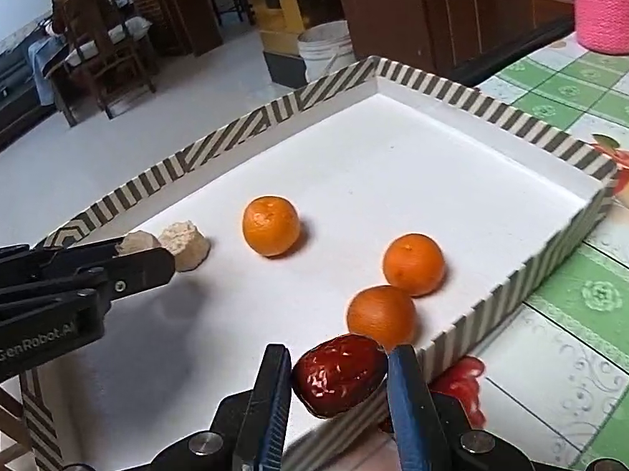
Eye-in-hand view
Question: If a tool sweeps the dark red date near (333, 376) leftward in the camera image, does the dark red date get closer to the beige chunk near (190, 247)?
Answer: yes

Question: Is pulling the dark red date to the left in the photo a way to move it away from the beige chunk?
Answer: no

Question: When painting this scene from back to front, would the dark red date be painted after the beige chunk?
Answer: yes

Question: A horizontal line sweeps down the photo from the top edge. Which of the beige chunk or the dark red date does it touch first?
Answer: the beige chunk

